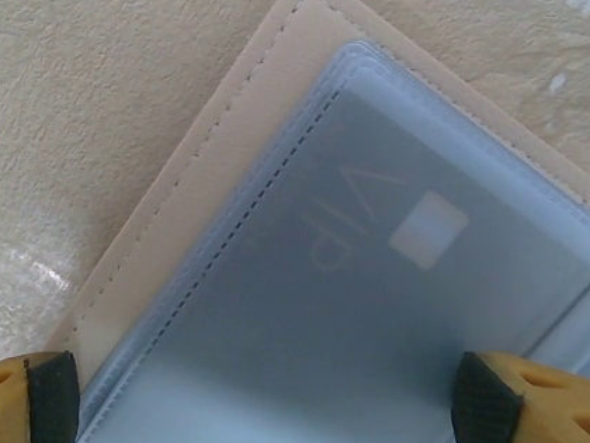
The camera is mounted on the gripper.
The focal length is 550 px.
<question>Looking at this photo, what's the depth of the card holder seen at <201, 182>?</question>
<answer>The depth is 97 mm.</answer>
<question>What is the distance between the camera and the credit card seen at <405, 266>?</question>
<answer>Looks like 98 mm.</answer>
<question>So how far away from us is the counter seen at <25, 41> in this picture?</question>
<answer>I'd estimate 92 mm.</answer>
